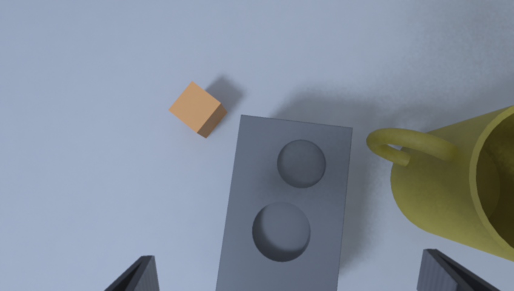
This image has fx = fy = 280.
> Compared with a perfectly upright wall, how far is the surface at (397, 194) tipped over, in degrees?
0
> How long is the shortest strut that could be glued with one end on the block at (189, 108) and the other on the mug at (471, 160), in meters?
0.105
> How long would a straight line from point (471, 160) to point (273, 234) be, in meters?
0.107
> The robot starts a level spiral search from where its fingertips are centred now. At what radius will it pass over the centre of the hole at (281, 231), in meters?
0.003
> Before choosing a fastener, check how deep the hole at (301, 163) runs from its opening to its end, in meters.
0.005
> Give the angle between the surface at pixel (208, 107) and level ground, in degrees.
0
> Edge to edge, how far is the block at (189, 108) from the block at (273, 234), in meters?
0.027
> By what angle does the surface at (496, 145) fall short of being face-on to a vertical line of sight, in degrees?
90
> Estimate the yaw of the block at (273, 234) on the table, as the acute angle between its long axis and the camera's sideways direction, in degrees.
82
